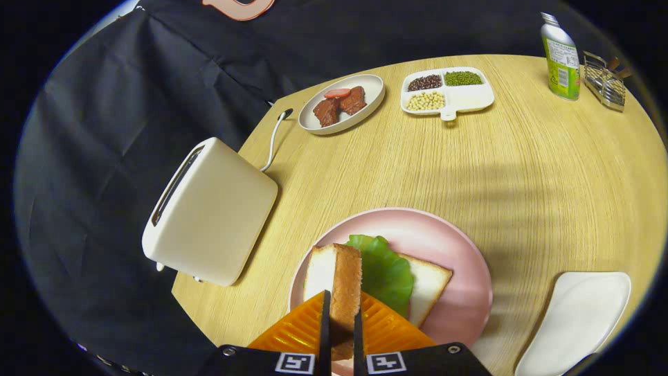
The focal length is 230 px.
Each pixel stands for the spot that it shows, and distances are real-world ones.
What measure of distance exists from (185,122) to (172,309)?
92.2 cm

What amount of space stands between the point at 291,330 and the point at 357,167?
275 millimetres

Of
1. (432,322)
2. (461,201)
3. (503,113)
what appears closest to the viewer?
(432,322)

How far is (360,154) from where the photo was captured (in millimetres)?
347

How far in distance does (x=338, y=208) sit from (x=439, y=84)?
0.986 feet

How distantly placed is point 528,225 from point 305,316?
216mm

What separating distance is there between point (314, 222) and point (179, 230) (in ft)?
0.620

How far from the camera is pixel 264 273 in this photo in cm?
30.8

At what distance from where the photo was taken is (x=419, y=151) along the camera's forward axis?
0.947 feet

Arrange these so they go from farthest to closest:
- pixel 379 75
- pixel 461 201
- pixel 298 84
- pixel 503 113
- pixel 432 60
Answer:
pixel 298 84, pixel 379 75, pixel 432 60, pixel 503 113, pixel 461 201

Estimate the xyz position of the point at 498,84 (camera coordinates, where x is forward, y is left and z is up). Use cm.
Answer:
(27.2, -27.6, 21.2)

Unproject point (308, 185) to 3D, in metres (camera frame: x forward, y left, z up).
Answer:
(0.371, 0.042, 0.004)

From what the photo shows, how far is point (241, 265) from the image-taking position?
1.058ft

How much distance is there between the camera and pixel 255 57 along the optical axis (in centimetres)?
78.7

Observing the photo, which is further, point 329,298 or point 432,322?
point 432,322

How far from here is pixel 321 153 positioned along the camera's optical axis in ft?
1.328

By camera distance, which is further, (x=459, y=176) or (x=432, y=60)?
(x=432, y=60)

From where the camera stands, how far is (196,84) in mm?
771

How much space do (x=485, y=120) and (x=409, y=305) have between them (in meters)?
0.284

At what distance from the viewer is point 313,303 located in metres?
0.115

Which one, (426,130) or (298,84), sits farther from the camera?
(298,84)

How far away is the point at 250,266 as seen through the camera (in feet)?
1.089

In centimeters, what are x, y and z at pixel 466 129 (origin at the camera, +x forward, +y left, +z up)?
(26.3, -17.8, 9.5)
